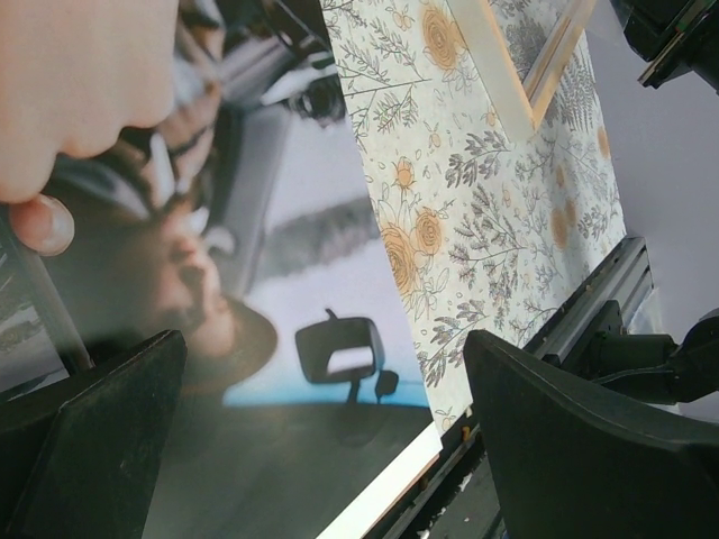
In this image, the depth of the spot at [418, 341] is roughly 27.7cm.
Of the spot at [271, 480] and the spot at [675, 368], the one farther from the camera is the spot at [675, 368].
Weighing the spot at [246, 316] against the spot at [346, 227] for camera distance, the nearer is the spot at [246, 316].
The distance between the camera and the spot at [454, 231] comes out to 32.0cm.
The depth of the spot at [166, 316] is 16.4cm.
Measured point to point, the spot at [271, 480] and the spot at [346, 227] are 11.8cm apart.
The spot at [246, 316] and the spot at [454, 231] are 17.5cm apart.
From the spot at [166, 316] to the spot at [675, 368] it is 41.2cm.
